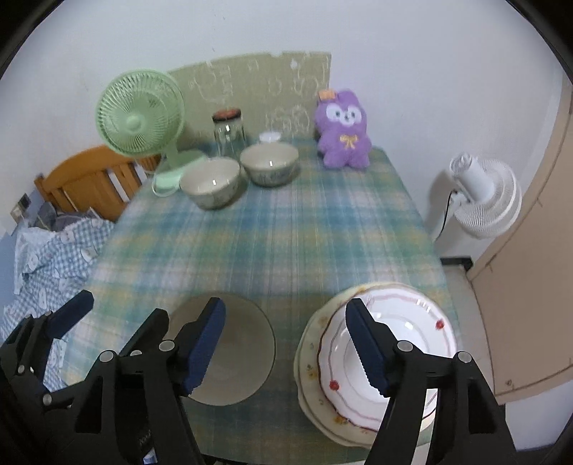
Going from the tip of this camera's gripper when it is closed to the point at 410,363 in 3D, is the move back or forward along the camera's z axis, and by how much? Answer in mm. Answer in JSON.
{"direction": "back", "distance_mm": 68}

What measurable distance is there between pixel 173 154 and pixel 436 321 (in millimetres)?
661

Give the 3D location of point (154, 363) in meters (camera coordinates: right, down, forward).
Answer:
(-0.048, 0.044, 0.062)

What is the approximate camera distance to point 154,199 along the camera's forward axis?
479 millimetres

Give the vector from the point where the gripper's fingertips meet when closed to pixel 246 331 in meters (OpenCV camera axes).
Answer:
(-0.040, 0.051, 0.081)

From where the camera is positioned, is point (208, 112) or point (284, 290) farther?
point (208, 112)

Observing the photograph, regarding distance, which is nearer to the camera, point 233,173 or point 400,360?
point 400,360

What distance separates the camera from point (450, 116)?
0.469 metres

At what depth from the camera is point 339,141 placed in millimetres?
471

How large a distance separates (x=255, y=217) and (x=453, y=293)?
50.04 inches

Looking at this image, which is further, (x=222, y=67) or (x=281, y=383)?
(x=222, y=67)

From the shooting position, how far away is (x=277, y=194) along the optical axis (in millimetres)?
457

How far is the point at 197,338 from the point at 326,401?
0.179 metres

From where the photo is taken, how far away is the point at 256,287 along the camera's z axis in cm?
32.5

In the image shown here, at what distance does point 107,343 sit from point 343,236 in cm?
46.0

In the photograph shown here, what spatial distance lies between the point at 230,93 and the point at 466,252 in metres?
1.447

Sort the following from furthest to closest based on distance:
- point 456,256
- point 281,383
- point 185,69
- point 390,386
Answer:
point 456,256 → point 185,69 → point 281,383 → point 390,386

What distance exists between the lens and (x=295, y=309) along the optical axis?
0.300 m

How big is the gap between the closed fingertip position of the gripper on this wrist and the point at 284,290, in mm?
193

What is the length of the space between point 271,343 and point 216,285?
16.4 centimetres

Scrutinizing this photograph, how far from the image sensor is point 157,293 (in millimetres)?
319

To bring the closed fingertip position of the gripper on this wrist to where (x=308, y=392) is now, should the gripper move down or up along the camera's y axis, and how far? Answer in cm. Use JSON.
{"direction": "down", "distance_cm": 11.8}

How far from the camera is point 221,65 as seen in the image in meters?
0.425

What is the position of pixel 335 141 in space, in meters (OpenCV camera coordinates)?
(0.120, -0.245, 0.474)

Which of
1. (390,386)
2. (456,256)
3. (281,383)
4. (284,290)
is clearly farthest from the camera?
(456,256)

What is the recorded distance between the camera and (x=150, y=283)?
0.330 meters

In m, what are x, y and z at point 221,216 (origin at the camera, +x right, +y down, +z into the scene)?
(-0.127, -0.056, 0.422)
